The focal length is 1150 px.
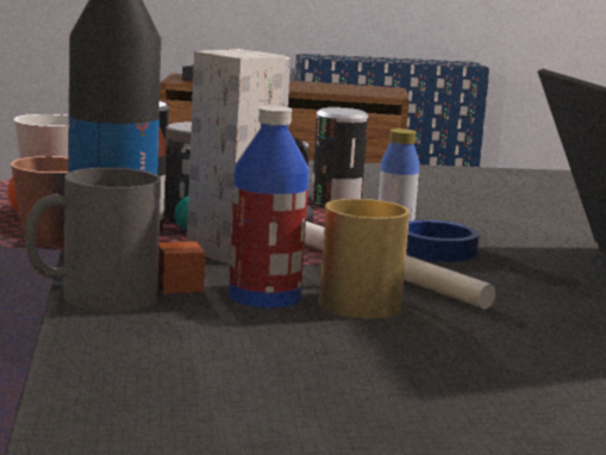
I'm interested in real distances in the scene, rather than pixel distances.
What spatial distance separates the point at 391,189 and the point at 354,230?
12.92 inches

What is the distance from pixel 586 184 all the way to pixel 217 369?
1.888ft

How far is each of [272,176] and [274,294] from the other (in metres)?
0.112

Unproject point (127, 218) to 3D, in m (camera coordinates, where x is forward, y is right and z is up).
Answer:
(1.016, -0.155, 0.008)

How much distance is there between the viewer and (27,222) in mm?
1023

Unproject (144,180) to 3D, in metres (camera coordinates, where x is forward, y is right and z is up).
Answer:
(1.079, -0.149, 0.044)

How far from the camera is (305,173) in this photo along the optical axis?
3.484 ft

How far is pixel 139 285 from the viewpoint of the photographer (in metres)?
1.039

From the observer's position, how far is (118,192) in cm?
100.7

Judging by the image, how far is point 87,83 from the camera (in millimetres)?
1081

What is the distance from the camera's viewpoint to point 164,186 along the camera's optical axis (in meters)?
1.358

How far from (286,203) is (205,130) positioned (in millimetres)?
184

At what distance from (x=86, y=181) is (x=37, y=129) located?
1.116 ft

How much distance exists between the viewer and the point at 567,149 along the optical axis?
131.6cm

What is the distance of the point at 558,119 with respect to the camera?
1299mm

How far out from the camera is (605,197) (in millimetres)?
1269

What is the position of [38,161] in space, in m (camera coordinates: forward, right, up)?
(1.274, -0.293, 0.073)

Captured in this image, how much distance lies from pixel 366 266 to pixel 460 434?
0.257 m
